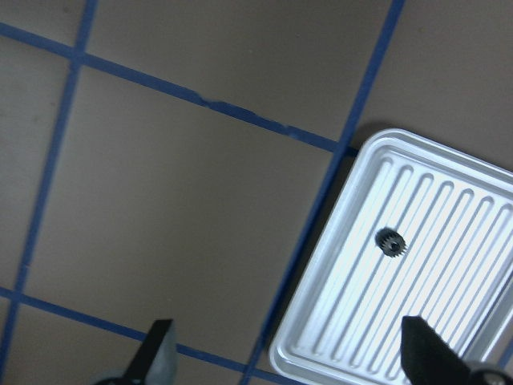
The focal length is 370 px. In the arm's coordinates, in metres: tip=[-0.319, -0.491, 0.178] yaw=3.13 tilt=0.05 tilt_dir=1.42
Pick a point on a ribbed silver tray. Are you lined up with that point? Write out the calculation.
Ribbed silver tray: pixel (377, 141)
Where the gripper would land: (272, 219)
Error right in the picture ≈ 0.093 m
Error up in the picture ≈ 0.071 m
Picture right, in the arm's axes = (cos(yaw), sin(yaw)) = (cos(3.13), sin(3.13)) = (-1.000, 0.012)
Picture up, in the arm's axes = (-sin(yaw), cos(yaw)) = (-0.012, -1.000)
Move = error right × picture right + error up × picture up = 0.093 × (-1.000, 0.012) + 0.071 × (-0.012, -1.000) = (-0.094, -0.070) m
Target = tip + move = (-0.319, -0.491) + (-0.094, -0.070) = (-0.413, -0.561) m
Length of the move = √((-0.094)² + (-0.070)²) = 0.117 m
Lined up (within 0.02 m)? 0.117 ≥ 0.02, so no
